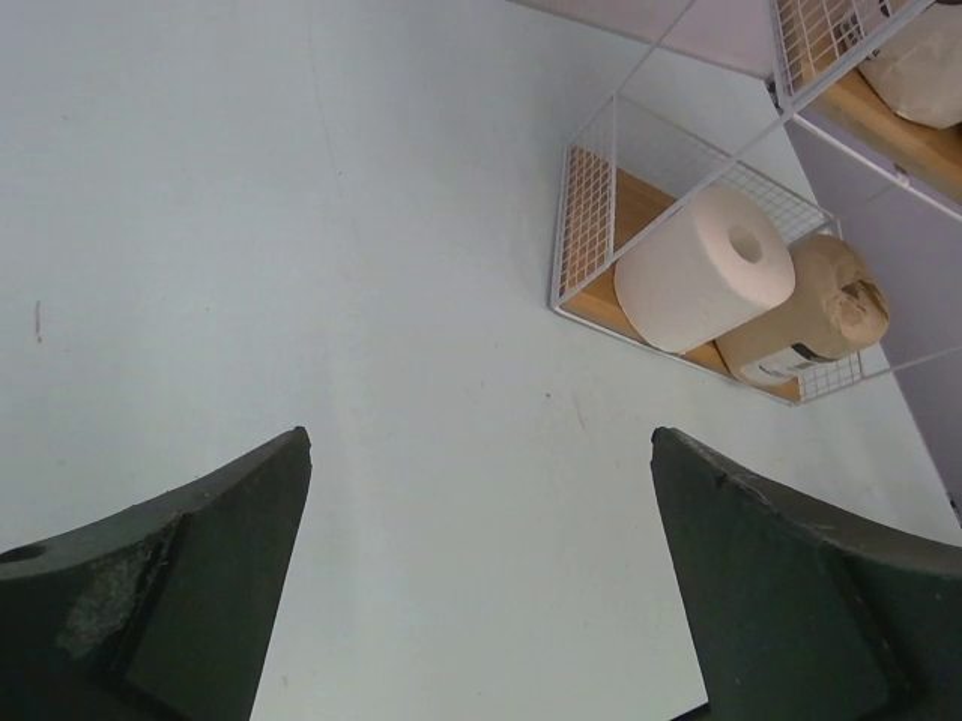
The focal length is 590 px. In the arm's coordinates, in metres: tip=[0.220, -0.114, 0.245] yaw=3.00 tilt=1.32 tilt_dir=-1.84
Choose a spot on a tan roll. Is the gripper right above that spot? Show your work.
Tan roll: at (833, 316)
Where the gripper would land: (307, 540)
Offset right in the image ≈ 0.371 m
Offset up in the image ≈ 0.177 m
Image right, in the arm's axes = (cos(yaw), sin(yaw)) = (cos(3.00), sin(3.00)) = (-0.990, 0.141)
Image up, in the arm's axes = (-sin(yaw), cos(yaw)) = (-0.141, -0.990)
Move = offset right × image right + offset up × image up = 0.371 × (-0.990, 0.141) + 0.177 × (-0.141, -0.990) = (-0.392, -0.123) m
Target = tip + move = (0.220, -0.114) + (-0.392, -0.123) = (-0.172, -0.237) m
Length of the move = √((-0.392)² + (-0.123)²) = 0.411 m
Lined up (within 0.02 m)? 0.411 ≥ 0.02, so no
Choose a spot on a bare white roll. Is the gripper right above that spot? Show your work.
Bare white roll: at (713, 266)
Where the gripper would land: (307, 540)
Offset right in the image ≈ 0.257 m
Offset up in the image ≈ 0.198 m
Image right, in the arm's axes = (cos(yaw), sin(yaw)) = (cos(3.00), sin(3.00)) = (-0.990, 0.141)
Image up, in the arm's axes = (-sin(yaw), cos(yaw)) = (-0.141, -0.990)
Move = offset right × image right + offset up × image up = 0.257 × (-0.990, 0.141) + 0.198 × (-0.141, -0.990) = (-0.282, -0.160) m
Target = tip + move = (0.220, -0.114) + (-0.282, -0.160) = (-0.062, -0.274) m
Length of the move = √((-0.282)² + (-0.160)²) = 0.324 m
Lined up (within 0.02 m)? 0.324 ≥ 0.02, so no
